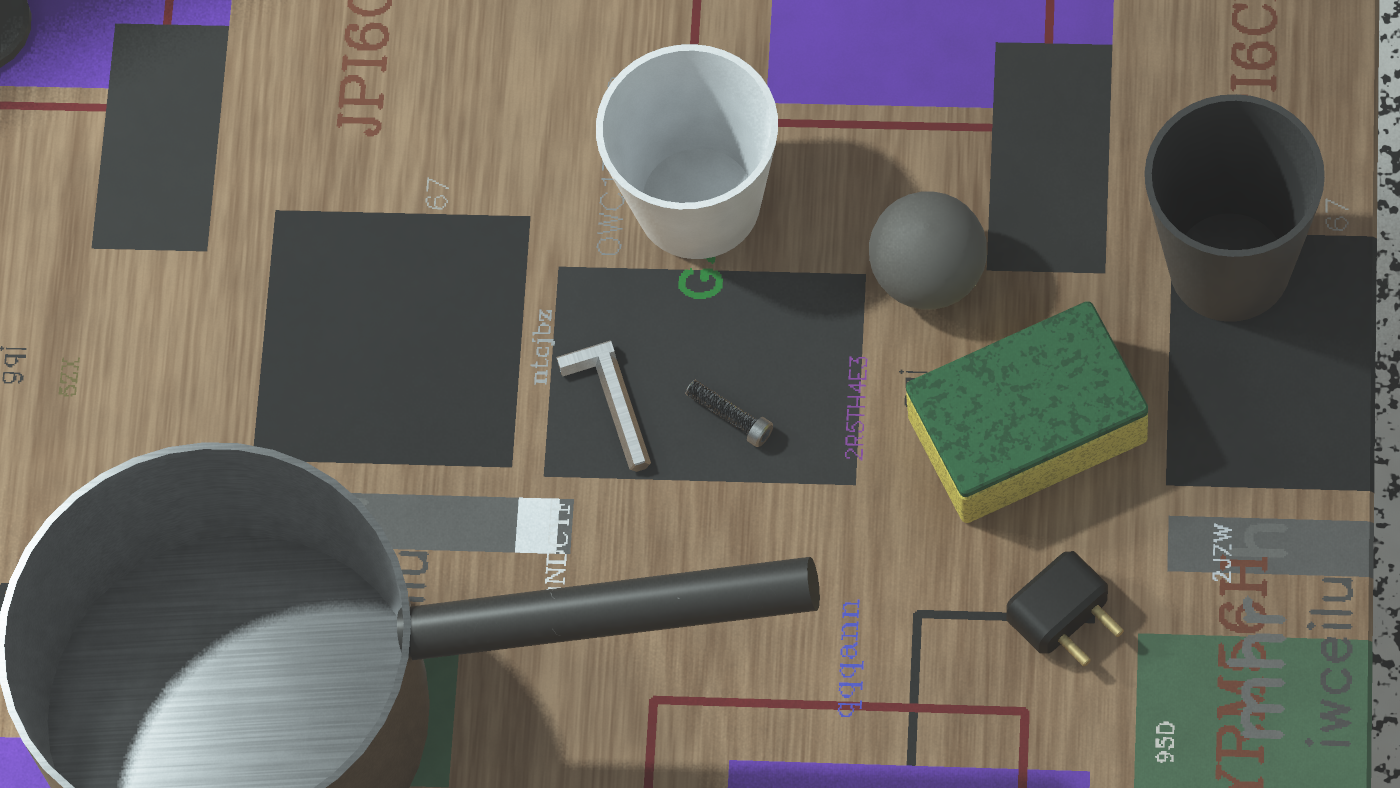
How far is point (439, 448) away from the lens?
2.473 m

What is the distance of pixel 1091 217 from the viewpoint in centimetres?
249.6

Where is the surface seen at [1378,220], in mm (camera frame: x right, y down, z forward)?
(400, -102, 3388)

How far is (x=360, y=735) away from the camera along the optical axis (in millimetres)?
2419

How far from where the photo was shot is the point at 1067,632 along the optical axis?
7.912 feet

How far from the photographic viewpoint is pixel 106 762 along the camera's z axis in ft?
7.946

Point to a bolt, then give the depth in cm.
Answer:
(731, 413), 246.1 cm

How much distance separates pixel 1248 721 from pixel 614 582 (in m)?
0.280

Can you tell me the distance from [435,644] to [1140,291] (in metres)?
0.361

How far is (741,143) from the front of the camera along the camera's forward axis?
249.7 cm

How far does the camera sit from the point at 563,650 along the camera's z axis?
7.982 feet

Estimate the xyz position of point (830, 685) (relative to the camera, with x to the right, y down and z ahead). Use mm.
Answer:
(55, 123, 2419)

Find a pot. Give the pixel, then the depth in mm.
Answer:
(274, 628), 2441 mm

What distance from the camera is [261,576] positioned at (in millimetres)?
2451

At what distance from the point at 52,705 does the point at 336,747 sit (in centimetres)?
12.3

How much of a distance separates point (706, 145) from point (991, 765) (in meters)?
0.311
